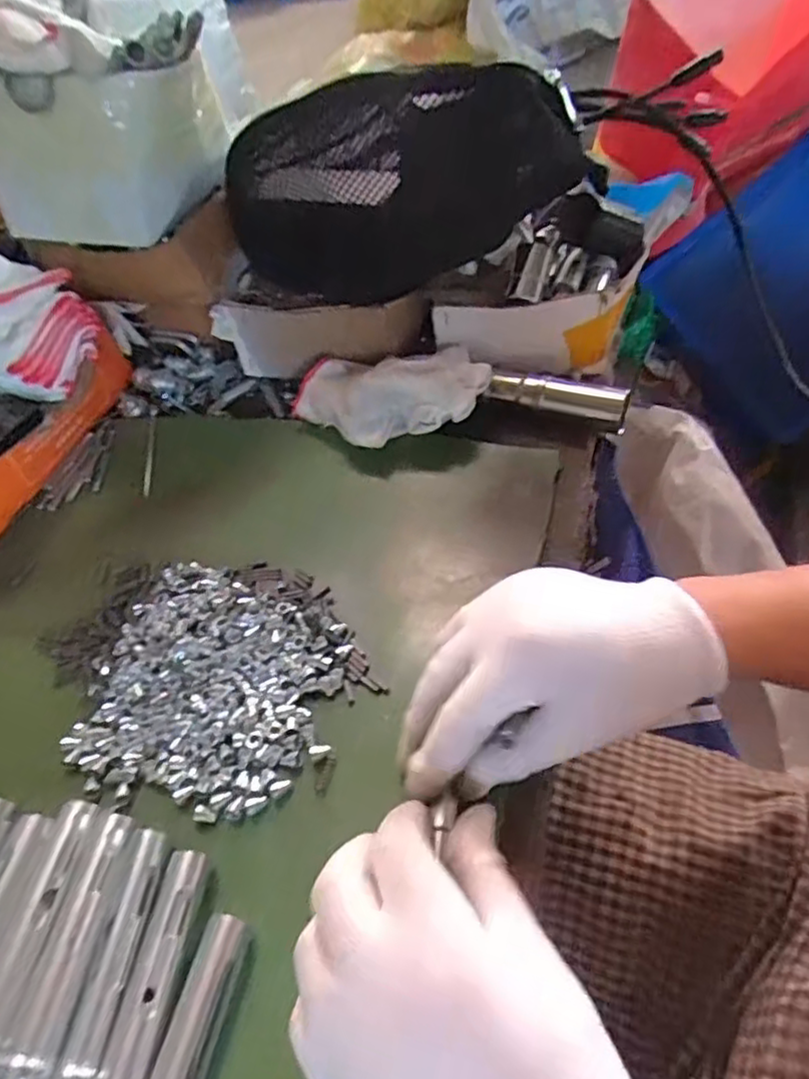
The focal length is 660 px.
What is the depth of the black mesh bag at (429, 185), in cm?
45.5
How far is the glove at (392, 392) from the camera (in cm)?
44.6
